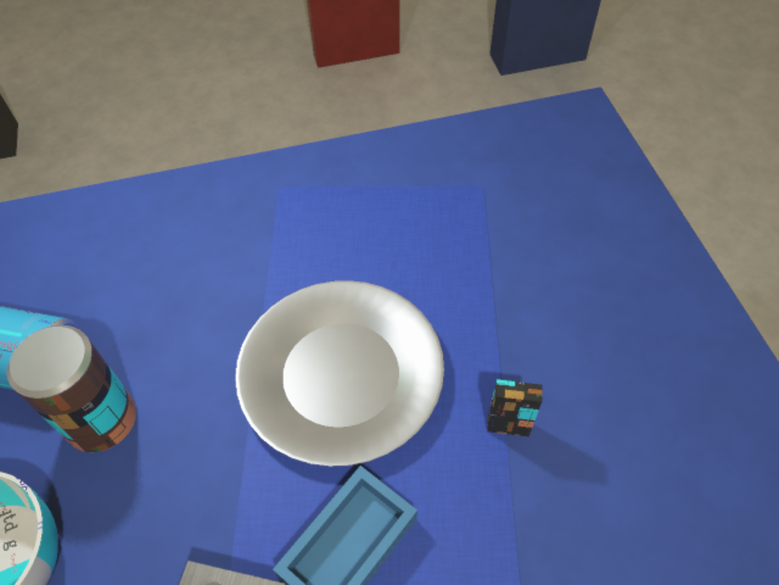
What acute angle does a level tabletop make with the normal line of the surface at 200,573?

approx. 89 degrees

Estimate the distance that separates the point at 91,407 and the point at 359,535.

approx. 0.25 meters

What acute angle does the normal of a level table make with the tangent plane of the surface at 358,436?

approx. 69 degrees

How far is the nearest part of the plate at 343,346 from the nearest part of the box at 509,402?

approx. 0.05 meters

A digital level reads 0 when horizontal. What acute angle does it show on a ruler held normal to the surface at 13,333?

approx. 89 degrees

